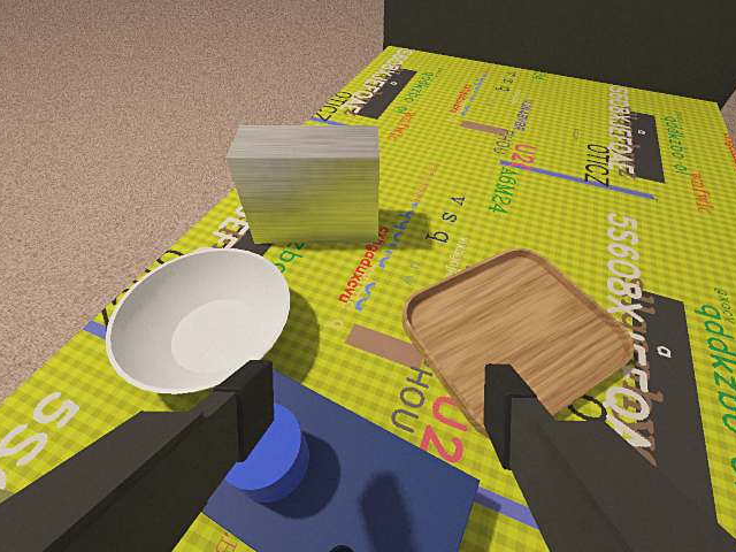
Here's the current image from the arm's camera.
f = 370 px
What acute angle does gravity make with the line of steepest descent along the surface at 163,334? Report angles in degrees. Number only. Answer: 53
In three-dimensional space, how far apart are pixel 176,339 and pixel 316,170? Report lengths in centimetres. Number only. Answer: 17.6
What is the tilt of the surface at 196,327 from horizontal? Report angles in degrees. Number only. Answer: 0
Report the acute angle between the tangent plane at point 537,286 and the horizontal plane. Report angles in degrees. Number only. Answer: 0
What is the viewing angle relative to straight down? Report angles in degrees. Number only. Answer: 40
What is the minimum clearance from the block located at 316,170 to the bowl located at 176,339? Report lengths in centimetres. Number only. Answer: 4.3
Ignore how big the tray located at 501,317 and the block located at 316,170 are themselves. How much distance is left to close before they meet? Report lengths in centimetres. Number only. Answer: 7.8
